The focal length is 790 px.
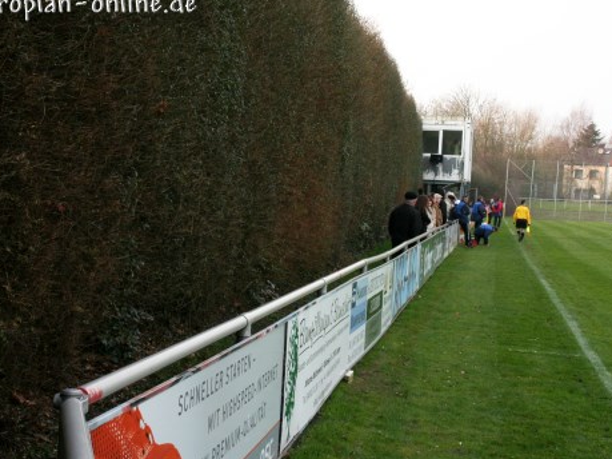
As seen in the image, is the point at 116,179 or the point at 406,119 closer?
the point at 116,179

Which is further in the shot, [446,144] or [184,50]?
[446,144]

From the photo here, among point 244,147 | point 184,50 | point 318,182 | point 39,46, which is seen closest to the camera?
point 39,46

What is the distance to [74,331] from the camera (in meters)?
5.34

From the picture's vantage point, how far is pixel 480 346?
10.1m

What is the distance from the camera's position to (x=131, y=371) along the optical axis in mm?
2893

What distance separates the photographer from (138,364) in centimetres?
297

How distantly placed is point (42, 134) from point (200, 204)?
3.14 metres

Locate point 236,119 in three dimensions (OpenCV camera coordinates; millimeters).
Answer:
(-739, -1173, 8449)

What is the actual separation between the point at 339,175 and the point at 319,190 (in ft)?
6.84

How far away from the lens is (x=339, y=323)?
23.4 feet

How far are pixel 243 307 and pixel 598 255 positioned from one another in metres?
19.6

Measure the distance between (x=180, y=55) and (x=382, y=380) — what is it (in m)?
3.78

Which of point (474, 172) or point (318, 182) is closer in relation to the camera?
point (318, 182)

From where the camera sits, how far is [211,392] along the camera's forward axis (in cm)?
367

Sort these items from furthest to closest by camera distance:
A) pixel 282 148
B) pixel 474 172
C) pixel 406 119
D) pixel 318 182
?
pixel 474 172, pixel 406 119, pixel 318 182, pixel 282 148

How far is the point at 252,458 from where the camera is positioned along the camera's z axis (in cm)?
458

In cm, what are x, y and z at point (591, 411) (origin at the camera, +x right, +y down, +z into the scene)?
(261, 166, 722)

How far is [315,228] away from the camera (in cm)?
1349

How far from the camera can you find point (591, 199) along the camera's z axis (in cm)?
6273

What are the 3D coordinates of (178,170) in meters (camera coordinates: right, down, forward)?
(-1.12, -0.52, 6.91)

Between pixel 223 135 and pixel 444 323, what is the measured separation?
5.28 meters

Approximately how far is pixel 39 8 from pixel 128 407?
9.07ft
